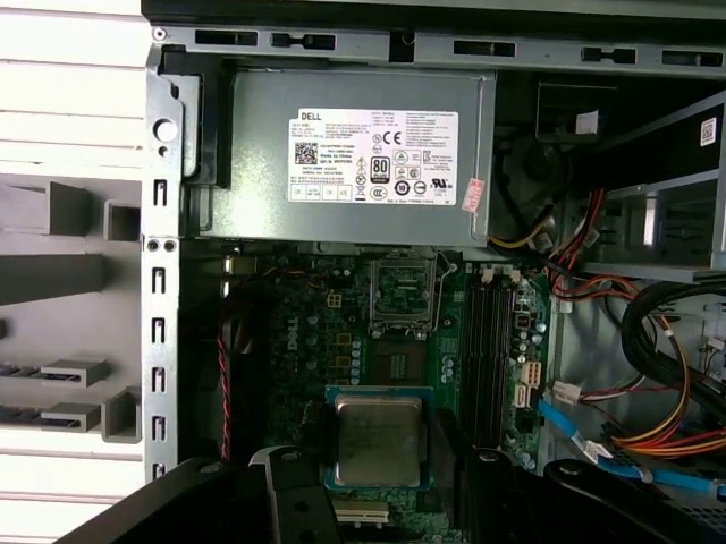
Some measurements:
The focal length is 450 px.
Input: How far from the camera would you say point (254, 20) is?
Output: 0.191 m
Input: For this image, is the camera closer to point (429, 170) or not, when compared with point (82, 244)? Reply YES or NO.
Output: YES
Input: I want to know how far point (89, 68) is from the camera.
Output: 0.357 m
